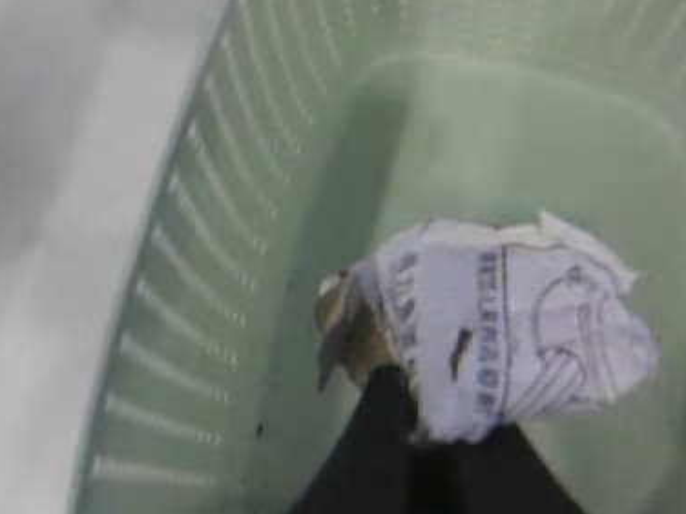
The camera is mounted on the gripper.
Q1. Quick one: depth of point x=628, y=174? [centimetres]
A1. 27.2 centimetres, roughly.

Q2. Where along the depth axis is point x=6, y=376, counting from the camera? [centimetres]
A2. I'd say 26.2 centimetres.

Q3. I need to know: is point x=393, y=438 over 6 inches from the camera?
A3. no

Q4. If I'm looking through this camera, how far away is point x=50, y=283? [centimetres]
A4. About 26.9 centimetres from the camera.

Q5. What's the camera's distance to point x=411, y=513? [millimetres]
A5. It's about 96 millimetres away.

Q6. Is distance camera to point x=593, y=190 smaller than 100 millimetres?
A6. no

